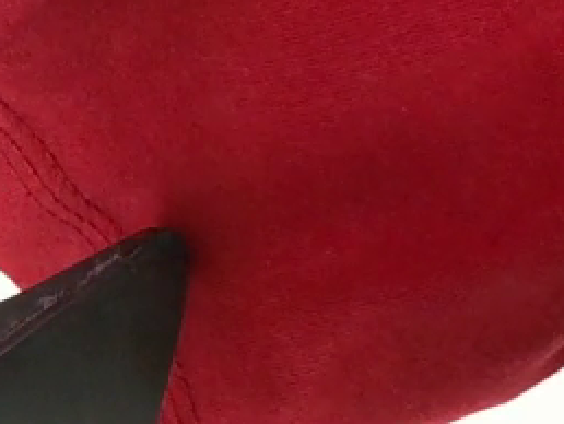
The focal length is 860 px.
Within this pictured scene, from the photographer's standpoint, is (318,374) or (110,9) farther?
(318,374)

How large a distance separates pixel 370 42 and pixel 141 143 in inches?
1.64

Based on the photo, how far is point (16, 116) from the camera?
14.5 cm

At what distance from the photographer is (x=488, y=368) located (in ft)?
0.50

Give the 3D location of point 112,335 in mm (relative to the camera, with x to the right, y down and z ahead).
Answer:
(-23, 17, 129)

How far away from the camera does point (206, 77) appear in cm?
13.7

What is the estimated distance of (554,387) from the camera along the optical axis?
6.39 inches

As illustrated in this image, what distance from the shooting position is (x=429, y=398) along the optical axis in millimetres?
157

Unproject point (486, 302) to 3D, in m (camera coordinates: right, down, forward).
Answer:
(0.035, 0.016, 0.145)

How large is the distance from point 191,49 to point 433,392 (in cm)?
7.4

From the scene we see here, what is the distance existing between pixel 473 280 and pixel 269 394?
4.3 cm

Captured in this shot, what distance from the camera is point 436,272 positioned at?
14.4 cm

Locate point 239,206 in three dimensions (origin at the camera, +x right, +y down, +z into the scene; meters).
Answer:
(-0.007, -0.001, 0.147)

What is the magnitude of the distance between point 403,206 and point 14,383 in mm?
65

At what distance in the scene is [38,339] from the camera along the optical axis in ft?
0.35

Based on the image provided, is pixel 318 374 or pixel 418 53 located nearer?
pixel 418 53

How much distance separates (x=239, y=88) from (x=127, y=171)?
0.03 meters

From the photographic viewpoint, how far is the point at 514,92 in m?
0.13

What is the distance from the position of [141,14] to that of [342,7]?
0.03 metres

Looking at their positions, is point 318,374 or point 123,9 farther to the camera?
point 318,374

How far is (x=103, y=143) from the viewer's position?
0.479 feet
